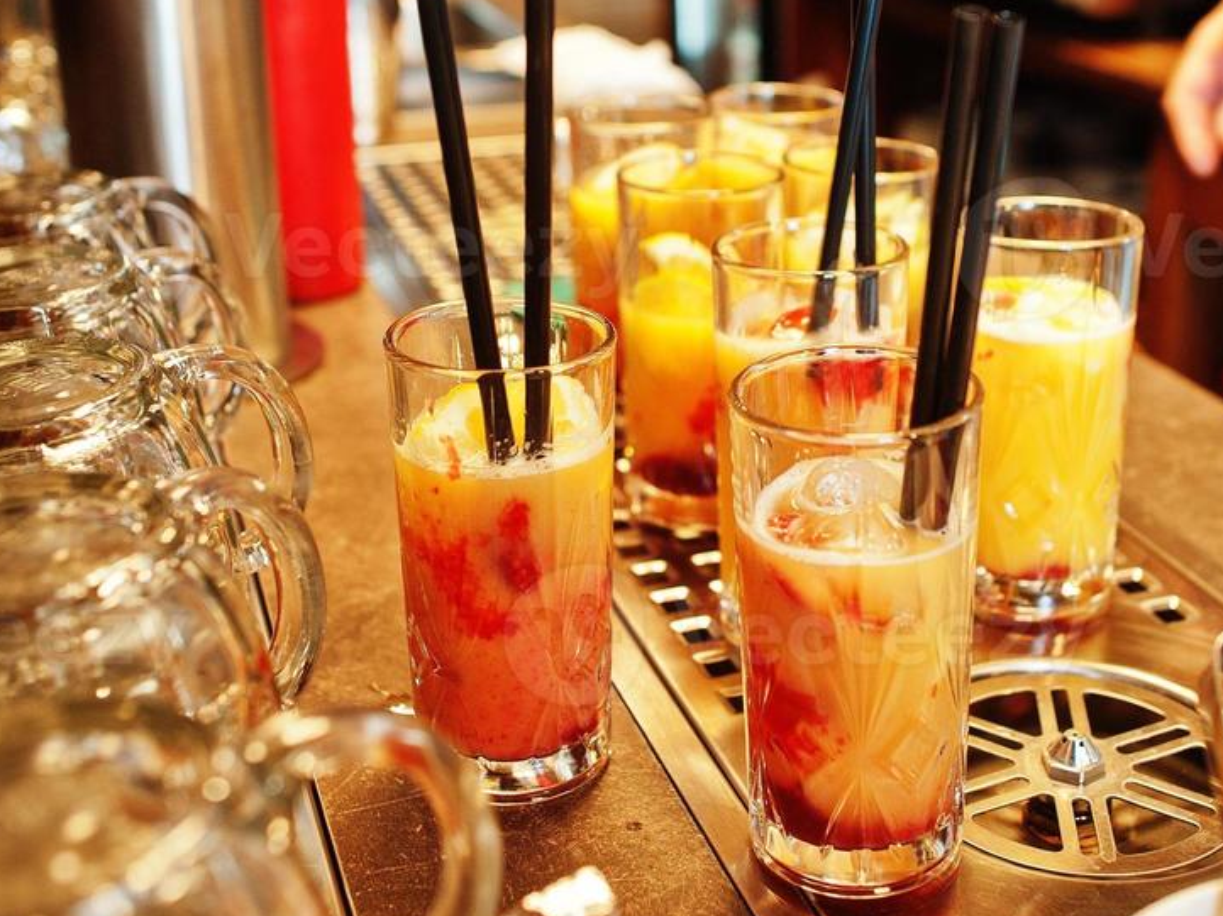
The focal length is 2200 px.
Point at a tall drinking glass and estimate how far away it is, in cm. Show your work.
Pixel: (854, 618)
Endpoints: (839, 349), (864, 893)
Size in pixels = sqrt((864 - 839)^2 + (893 - 349)^2) = 545 px
Real size ≈ 13.9 cm
Depth = focal length * real size / size in pixels = 2200 * 13.9 / 545 = 56.1 cm
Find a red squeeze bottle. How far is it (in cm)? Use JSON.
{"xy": [310, 82], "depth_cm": 100.5}
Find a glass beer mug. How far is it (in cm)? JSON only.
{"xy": [16, 430], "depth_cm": 53.1}
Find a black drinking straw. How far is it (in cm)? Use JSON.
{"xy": [856, 87], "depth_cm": 65.2}
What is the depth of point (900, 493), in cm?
55.2
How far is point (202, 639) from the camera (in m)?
0.456
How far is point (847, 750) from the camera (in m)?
0.558
